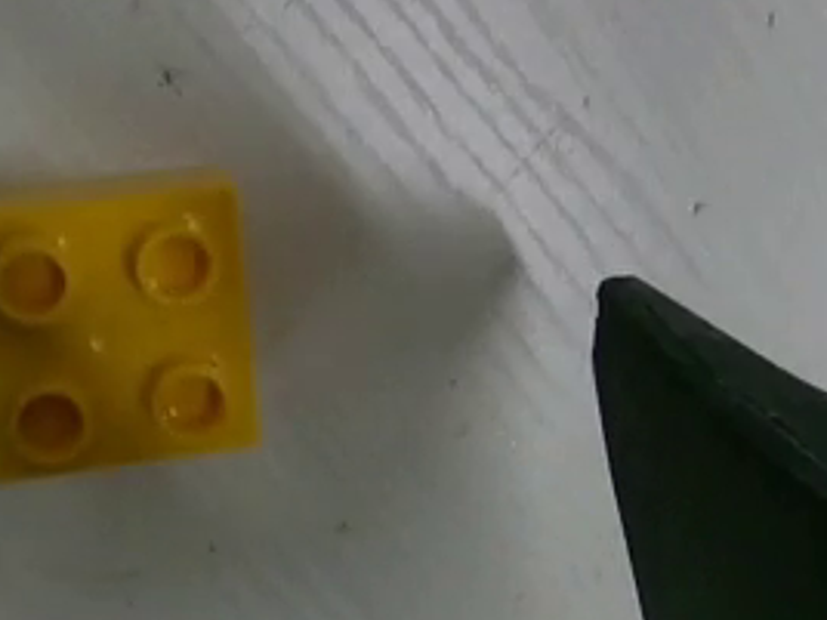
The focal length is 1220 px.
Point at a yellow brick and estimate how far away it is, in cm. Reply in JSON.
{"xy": [103, 322], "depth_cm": 13.7}
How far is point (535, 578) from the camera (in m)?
0.172
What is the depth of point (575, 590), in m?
0.174
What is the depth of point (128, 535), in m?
0.160
